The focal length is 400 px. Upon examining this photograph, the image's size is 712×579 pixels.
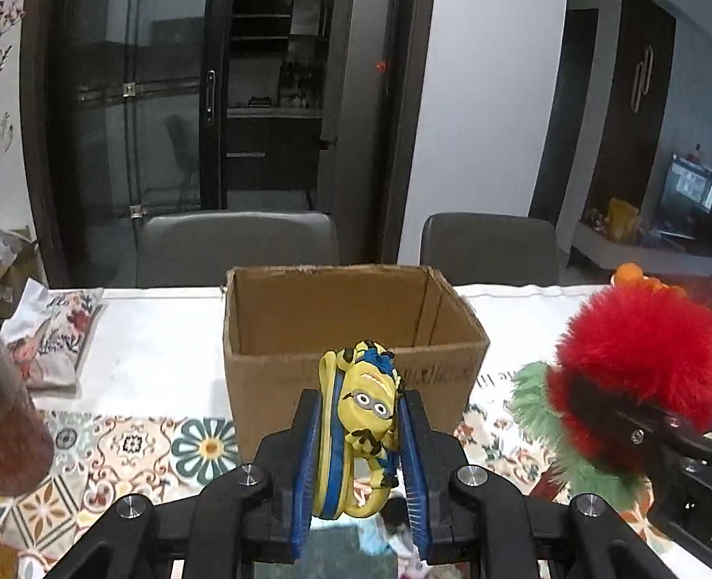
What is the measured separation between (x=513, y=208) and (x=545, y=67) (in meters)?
0.651

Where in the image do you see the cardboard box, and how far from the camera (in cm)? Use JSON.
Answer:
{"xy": [352, 328], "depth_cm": 47.6}

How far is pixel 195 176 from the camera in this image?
142.9 cm

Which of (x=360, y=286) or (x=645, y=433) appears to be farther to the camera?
(x=360, y=286)

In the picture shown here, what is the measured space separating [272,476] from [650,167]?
140.00 inches

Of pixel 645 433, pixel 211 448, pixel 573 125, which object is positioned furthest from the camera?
pixel 573 125

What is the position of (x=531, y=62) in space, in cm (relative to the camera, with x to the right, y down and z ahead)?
(70.3, -92.3, 128.7)

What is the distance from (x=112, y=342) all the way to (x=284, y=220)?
1.178 feet

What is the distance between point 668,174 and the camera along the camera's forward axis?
2444mm

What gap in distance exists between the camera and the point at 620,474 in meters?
0.103

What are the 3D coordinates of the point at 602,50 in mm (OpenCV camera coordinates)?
(1829, -1806, 2111)

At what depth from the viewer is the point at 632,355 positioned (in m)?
0.105

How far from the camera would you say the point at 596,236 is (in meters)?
2.422

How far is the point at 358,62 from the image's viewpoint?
4.696 ft

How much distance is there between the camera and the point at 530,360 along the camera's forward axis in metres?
0.566

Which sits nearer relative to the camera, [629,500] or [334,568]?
[629,500]

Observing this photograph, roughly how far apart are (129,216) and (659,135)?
142.40 inches

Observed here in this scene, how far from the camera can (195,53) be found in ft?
3.866

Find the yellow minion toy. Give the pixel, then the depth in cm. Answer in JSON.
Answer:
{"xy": [364, 424], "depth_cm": 10.4}
